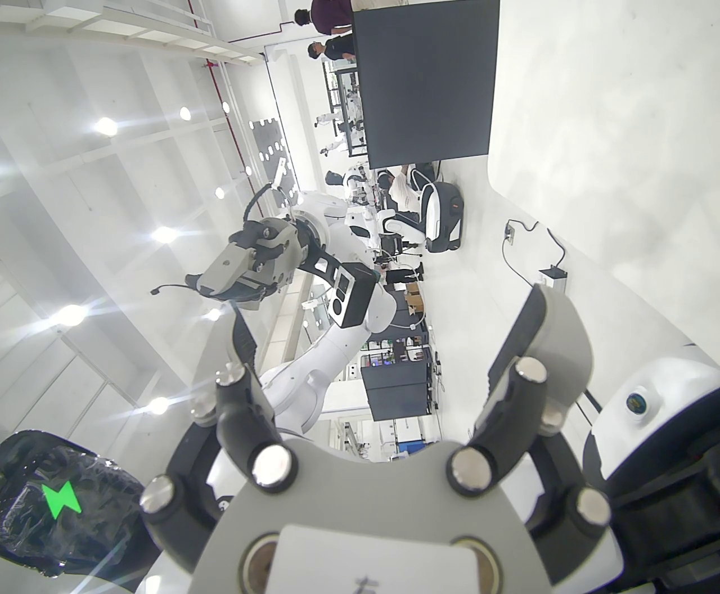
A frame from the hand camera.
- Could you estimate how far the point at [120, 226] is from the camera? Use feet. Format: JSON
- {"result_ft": 11.4}
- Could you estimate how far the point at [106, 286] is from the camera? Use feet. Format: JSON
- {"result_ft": 10.4}
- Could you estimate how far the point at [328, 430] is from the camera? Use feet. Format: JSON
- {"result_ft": 17.6}
